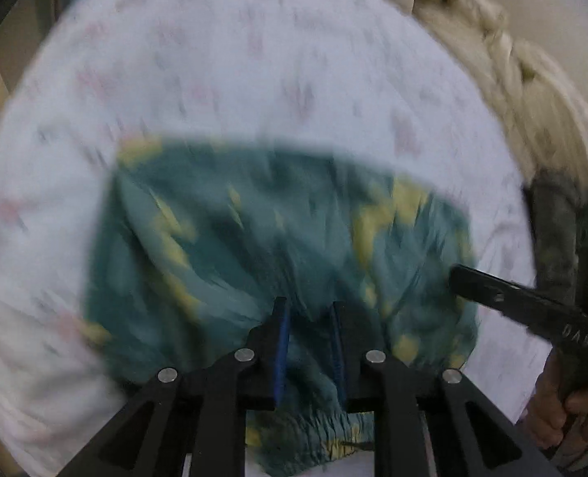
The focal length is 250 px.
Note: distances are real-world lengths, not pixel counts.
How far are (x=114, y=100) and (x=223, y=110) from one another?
10.0 cm

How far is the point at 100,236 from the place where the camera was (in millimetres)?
124

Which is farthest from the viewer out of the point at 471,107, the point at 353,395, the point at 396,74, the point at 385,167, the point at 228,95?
the point at 471,107

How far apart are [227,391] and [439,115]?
43.9 cm

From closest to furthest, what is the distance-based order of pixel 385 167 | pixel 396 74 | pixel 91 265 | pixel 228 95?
1. pixel 91 265
2. pixel 228 95
3. pixel 385 167
4. pixel 396 74

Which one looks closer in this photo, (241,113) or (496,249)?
(241,113)

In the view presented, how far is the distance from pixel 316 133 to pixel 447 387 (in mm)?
222

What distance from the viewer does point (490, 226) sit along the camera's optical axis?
299mm

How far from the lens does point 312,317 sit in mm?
129

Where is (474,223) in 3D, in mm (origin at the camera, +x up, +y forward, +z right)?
(23, 285, 247)

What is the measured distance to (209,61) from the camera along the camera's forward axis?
19.8 centimetres

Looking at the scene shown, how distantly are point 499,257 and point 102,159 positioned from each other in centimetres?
47.6

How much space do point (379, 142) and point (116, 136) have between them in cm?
25.3

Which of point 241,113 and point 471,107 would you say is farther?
point 471,107

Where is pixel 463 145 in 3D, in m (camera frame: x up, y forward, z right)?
(0.158, 0.332, 0.277)

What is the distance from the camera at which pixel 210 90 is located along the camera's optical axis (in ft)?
0.63

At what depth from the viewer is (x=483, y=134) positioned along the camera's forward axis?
38.7cm

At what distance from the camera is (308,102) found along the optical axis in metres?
0.23

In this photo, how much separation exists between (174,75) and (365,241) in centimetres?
21.8

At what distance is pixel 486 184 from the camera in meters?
0.33

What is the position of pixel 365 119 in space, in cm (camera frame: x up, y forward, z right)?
(13.5, 25.7, 7.9)

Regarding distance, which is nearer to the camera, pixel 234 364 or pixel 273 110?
pixel 234 364

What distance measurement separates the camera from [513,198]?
370 millimetres
